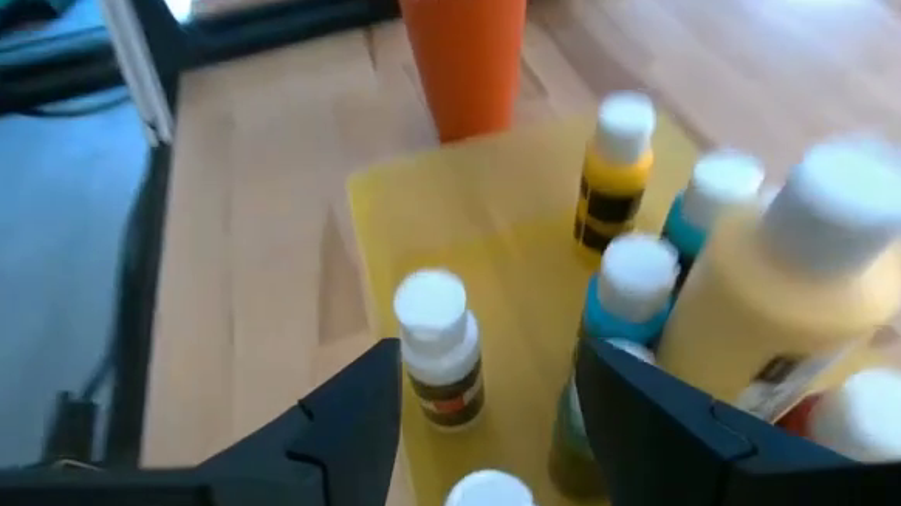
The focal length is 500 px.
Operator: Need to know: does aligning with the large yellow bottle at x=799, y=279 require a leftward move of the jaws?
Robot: No
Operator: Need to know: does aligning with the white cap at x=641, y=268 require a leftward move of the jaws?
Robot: No
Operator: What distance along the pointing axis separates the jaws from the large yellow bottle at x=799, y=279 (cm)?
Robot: 2.4 cm
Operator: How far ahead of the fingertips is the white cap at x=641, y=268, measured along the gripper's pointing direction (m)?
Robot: 0.077 m
